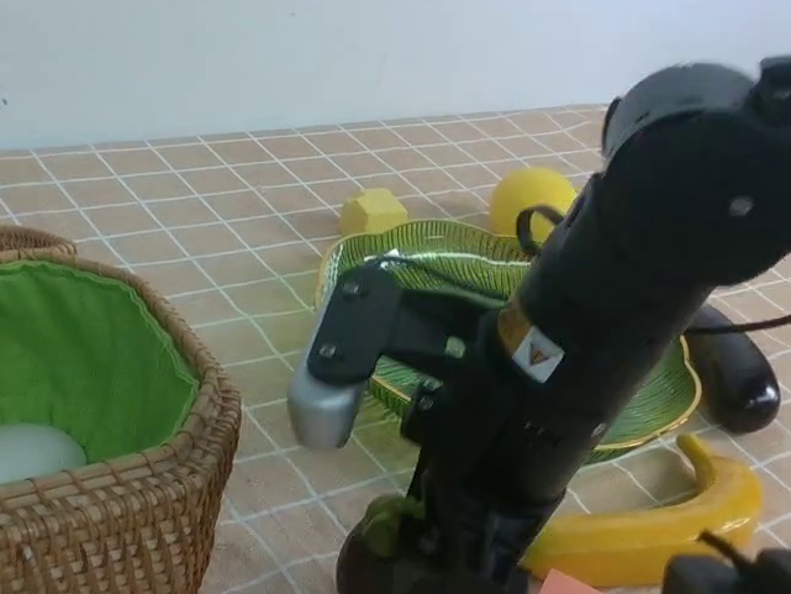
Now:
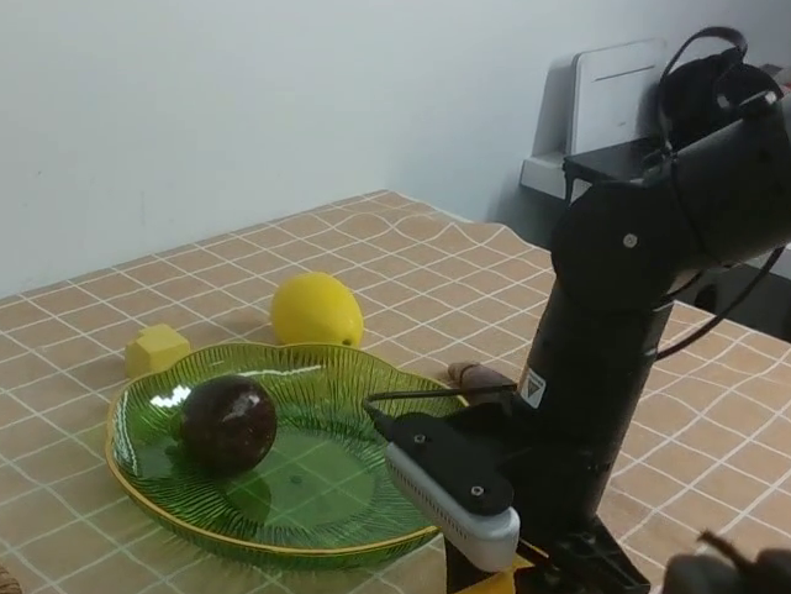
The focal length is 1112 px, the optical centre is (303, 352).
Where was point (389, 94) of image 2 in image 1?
[657, 2]
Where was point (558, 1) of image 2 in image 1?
out of view
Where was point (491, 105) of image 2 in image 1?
[760, 36]
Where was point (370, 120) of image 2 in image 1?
[630, 26]
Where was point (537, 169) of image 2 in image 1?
hidden
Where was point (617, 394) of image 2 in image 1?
moved
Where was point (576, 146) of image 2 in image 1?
out of view
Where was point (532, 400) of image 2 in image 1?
moved
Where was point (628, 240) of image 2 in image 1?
moved
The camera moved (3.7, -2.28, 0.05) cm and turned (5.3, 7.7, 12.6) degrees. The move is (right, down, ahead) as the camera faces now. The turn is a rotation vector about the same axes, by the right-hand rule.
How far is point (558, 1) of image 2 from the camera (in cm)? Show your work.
Same point in image 1: out of view, so can't triangulate
Estimated depth: about 140.7 cm
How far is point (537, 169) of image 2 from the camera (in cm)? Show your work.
Same point in image 1: hidden, so can't triangulate
Estimated depth: about 149.9 cm
